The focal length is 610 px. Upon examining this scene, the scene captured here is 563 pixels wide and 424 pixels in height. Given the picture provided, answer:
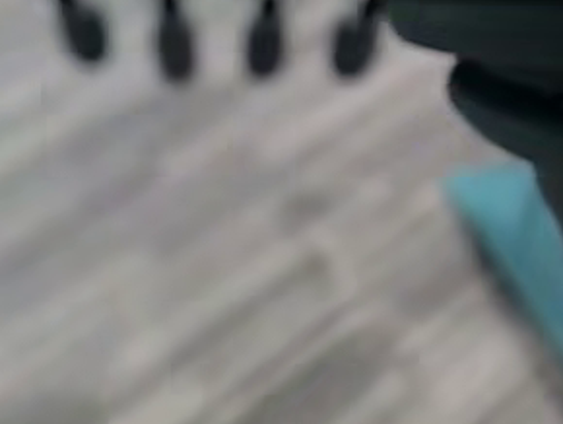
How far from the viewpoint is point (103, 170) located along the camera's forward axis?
1.999 ft

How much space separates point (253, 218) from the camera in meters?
0.62

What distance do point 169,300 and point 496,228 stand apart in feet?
1.10

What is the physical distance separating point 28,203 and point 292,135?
279 millimetres

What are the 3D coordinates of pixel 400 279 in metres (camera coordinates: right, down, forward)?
(0.120, 0.067, 0.626)

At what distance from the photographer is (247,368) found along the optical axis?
0.59m

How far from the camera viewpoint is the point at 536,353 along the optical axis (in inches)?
24.64

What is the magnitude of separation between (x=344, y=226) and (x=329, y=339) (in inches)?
4.49

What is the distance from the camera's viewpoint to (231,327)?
593 millimetres

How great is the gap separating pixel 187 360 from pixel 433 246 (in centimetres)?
27.4

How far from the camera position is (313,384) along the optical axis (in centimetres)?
59.2

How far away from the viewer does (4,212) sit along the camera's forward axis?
1.923ft

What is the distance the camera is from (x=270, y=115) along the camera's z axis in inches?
25.48

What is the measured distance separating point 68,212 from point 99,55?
45.1 cm

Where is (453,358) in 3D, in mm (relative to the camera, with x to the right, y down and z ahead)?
(167, 143, 615)

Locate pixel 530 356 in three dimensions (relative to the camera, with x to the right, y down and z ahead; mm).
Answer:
(244, 142, 625)

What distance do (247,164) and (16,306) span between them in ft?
0.87

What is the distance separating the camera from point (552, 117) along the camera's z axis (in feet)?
0.32
